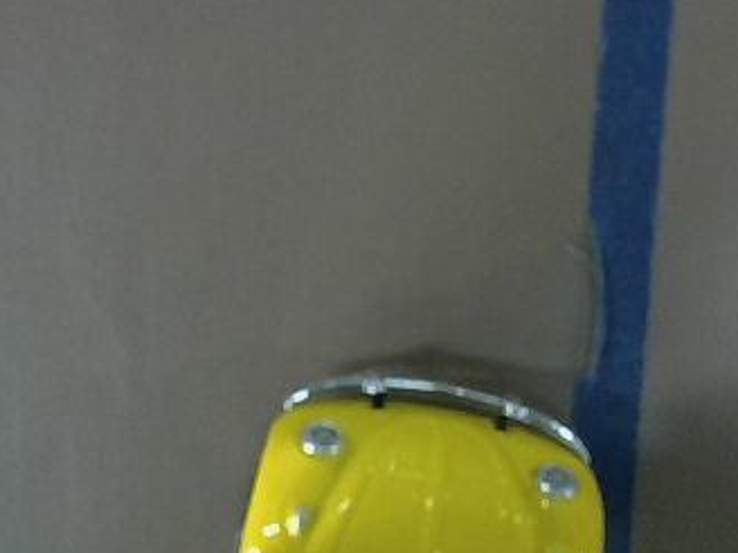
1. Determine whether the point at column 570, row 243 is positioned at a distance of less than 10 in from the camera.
yes
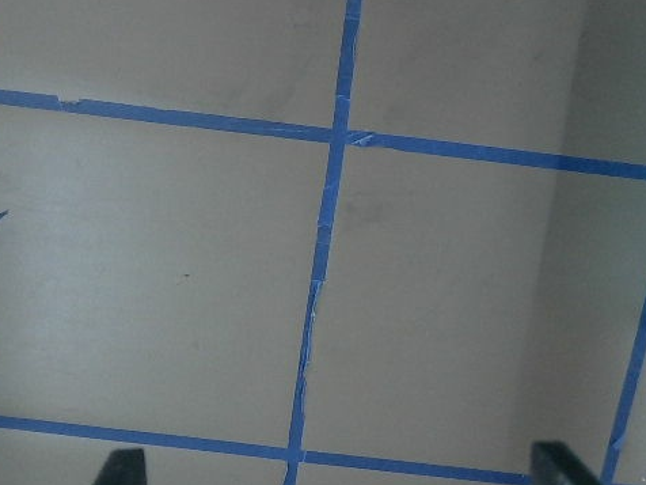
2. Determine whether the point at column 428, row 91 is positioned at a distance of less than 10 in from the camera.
no
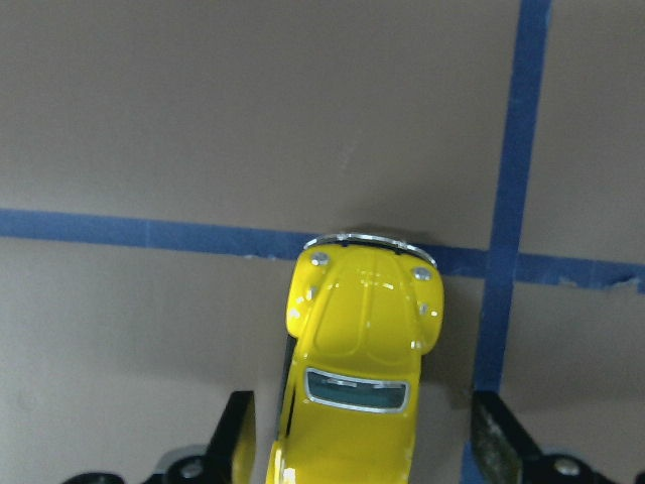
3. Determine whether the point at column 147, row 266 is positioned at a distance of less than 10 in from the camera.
yes
